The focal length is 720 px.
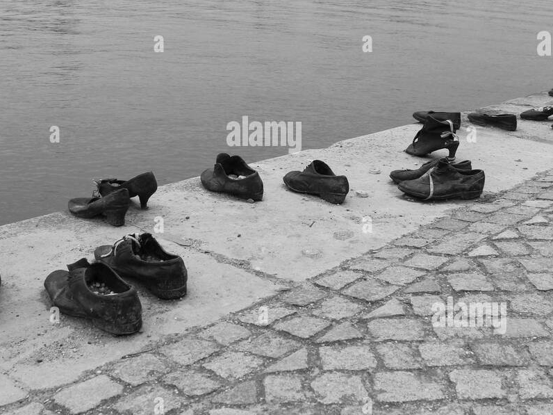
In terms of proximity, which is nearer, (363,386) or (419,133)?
(363,386)

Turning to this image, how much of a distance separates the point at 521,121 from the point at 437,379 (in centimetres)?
706

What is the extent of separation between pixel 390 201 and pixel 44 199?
3533mm

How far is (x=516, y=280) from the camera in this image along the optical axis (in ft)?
15.0

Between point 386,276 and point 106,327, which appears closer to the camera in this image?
point 106,327

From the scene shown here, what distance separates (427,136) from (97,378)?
5.29 m

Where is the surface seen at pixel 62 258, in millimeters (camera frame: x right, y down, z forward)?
(-1416, 334, 4732)

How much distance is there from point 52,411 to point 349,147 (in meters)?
5.49

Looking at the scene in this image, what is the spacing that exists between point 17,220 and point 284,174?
2.58 m

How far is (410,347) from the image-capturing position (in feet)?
12.3

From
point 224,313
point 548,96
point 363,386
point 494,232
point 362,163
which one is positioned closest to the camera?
point 363,386

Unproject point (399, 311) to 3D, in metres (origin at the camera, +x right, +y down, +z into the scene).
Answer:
(0.70, 0.59, 4.14)

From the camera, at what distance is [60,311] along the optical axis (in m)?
3.98

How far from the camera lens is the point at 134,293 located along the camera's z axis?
3.79 m

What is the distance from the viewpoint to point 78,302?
3884 millimetres

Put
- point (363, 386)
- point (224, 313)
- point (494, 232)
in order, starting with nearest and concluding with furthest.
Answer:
point (363, 386) → point (224, 313) → point (494, 232)

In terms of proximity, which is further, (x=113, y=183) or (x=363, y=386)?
(x=113, y=183)

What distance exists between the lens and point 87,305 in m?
3.82

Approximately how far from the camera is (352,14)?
1282 inches

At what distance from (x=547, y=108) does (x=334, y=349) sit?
735cm

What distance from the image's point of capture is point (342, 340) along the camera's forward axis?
12.5 ft

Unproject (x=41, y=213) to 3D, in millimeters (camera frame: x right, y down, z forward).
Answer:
(-2298, 54, 6975)

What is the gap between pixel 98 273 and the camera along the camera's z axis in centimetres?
402
